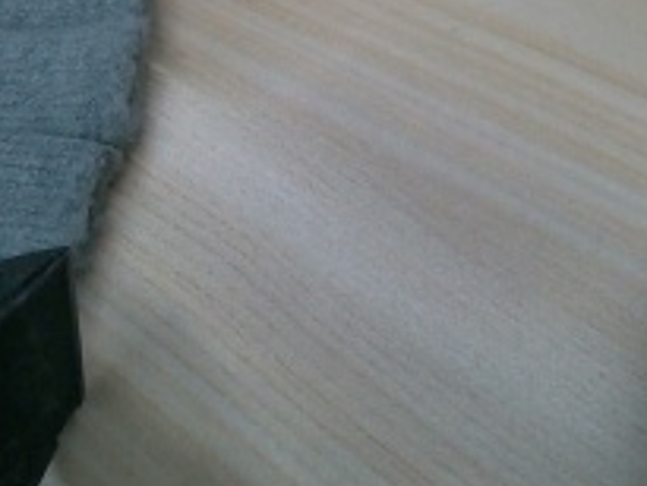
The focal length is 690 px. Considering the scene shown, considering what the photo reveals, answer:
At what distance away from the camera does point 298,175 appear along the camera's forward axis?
116 mm

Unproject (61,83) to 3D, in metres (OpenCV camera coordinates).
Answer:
(-0.046, -0.028, 0.120)

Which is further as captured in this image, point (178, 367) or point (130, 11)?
point (130, 11)

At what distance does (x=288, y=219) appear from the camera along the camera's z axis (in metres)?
0.113

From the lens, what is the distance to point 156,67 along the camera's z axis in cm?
12.7

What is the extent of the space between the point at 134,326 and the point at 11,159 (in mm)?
37

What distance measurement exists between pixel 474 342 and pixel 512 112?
0.142 ft

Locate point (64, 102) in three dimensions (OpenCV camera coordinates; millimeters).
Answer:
(-45, -24, 119)

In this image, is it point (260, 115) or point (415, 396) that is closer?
point (415, 396)

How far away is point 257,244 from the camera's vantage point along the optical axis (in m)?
0.111

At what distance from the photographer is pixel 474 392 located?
0.100 metres

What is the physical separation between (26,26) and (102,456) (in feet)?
0.264

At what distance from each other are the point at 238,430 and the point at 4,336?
1.62 inches

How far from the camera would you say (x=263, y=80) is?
125mm

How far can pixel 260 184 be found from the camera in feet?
0.380

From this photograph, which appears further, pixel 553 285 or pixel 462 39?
pixel 462 39

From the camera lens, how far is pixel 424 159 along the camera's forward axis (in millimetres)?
117

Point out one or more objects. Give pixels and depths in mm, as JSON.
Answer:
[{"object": "table", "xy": [456, 197], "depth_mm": 114}]
